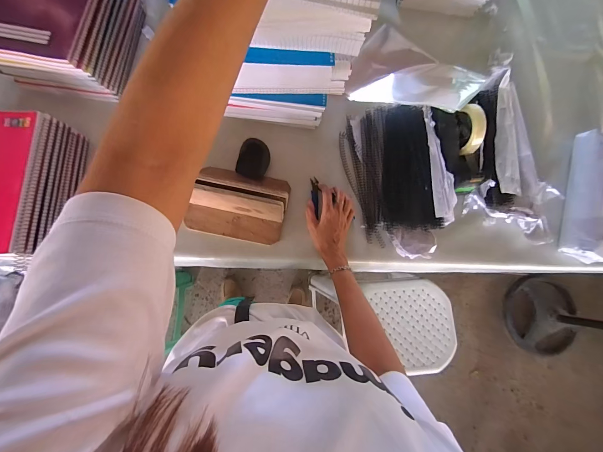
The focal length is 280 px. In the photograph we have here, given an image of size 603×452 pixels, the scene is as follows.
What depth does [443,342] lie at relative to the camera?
2.590 feet

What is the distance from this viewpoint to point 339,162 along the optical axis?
608 mm

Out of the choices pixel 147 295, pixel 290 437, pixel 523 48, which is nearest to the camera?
pixel 147 295

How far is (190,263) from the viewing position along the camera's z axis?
542 mm

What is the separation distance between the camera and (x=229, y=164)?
59.1cm

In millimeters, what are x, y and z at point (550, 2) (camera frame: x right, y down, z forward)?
(695, -624, 767)

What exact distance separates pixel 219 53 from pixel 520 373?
167.7 centimetres

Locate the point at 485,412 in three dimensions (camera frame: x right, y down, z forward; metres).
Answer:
(0.817, 0.827, 1.224)

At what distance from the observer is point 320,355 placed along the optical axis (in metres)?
0.31

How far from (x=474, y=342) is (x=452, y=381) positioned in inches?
8.41

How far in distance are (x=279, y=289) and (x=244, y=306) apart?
844 mm

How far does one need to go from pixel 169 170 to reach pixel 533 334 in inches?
66.07

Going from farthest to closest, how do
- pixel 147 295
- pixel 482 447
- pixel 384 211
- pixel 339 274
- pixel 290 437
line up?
pixel 482 447
pixel 384 211
pixel 339 274
pixel 290 437
pixel 147 295

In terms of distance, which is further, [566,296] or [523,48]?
[566,296]

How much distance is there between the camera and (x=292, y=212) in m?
0.57

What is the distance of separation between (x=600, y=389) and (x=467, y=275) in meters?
0.69

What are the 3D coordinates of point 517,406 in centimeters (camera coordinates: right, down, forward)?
(95.7, 80.0, 121.9)

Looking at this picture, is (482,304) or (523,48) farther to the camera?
(482,304)

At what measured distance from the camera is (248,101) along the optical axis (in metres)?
0.49

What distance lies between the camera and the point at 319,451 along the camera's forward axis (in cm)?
19.5

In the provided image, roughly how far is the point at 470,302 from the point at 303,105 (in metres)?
1.30

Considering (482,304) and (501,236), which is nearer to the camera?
(501,236)

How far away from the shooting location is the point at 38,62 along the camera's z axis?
0.51 meters
